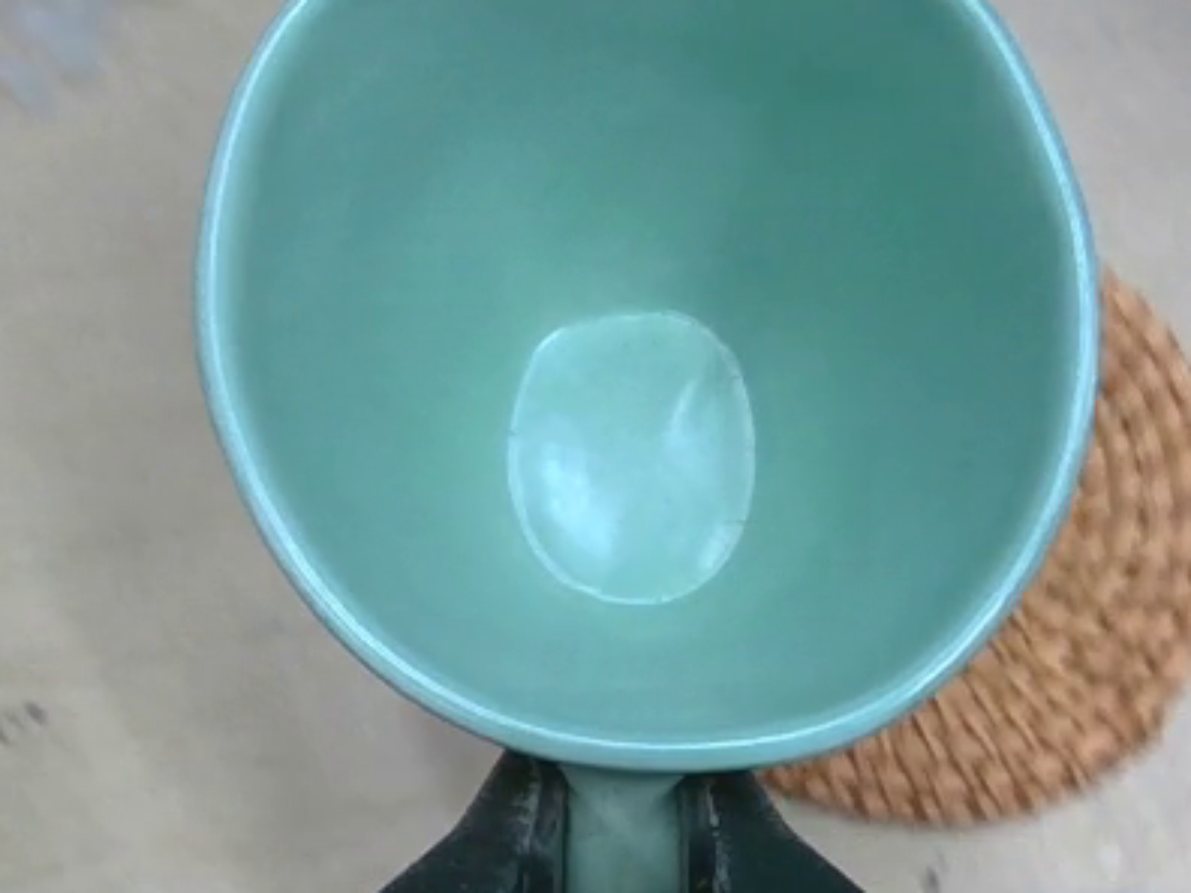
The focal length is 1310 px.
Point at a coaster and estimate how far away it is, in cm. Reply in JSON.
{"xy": [1051, 705], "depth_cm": 20.8}
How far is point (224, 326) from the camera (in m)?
0.121
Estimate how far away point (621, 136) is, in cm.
15.5
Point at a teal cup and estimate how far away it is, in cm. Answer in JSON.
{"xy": [654, 305], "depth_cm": 17.1}
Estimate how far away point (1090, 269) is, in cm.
12.5
